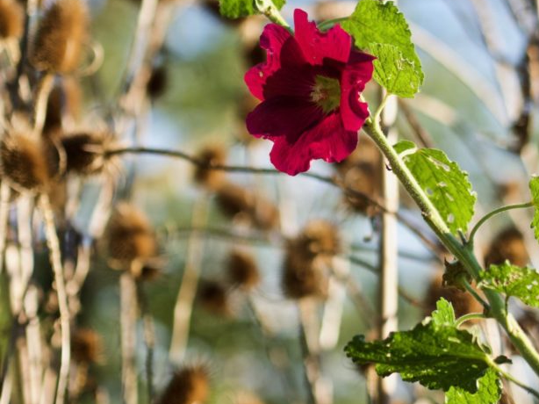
Q1. How much distance separates the camera from the serrated green leaf near <425, 356>? Report lengths in mm. Roughly is fine. Write numbers in words.
A1. six hundred one millimetres

Q2. When you look at this picture and think about how far things are from the camera, which would you say is nearer, the red flower near <308, 94> or the spot at pixel <130, 239>?
A2. the red flower near <308, 94>

Q3. The dried teasel head near <61, 36> closer than 500 millimetres to the lens? Answer yes or no.
A3. no

Q4. For my depth test, please say which of the spot at pixel <17, 227> and the spot at pixel <290, 39> is the farther object.
A4. the spot at pixel <17, 227>

Q5. How far does the camera sit from the spot at pixel <315, 289>? Report lengths in mm. Roughly is fine. Write numbers in words.
A5. one thousand two hundred four millimetres

Q6. Find the distance between the red flower near <308, 94> and the serrated green leaf near <425, 356>. Report lengths in mm. Roughly is fine. Write numbers in words.
A6. one hundred thirty-three millimetres

